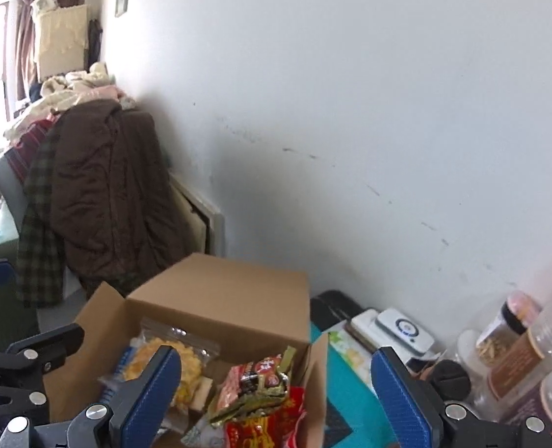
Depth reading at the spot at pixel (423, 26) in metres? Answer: 0.307
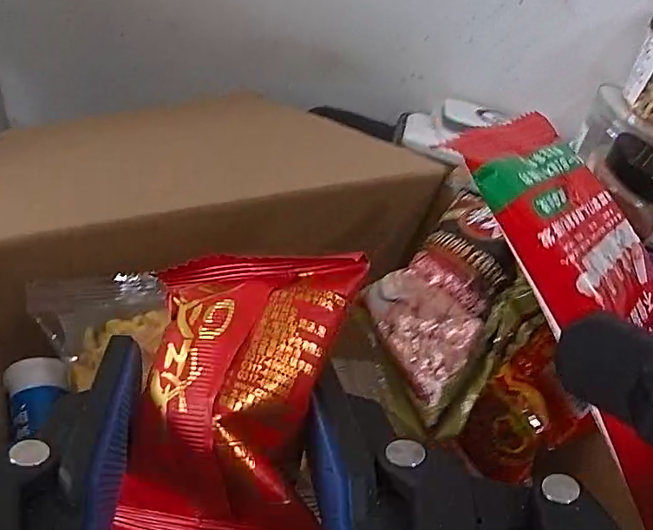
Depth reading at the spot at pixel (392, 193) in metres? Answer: 0.262
